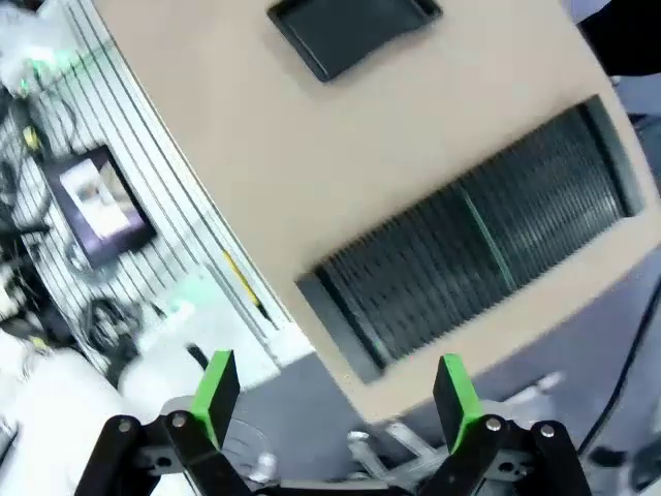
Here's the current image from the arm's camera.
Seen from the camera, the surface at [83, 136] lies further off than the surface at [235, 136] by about 15.9 centimeters.
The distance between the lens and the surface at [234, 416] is 159.9 centimeters.
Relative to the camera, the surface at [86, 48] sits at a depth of 58.0 centimeters.
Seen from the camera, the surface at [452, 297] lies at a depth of 46.9 centimeters.
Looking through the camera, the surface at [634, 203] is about 38.9 centimeters away.
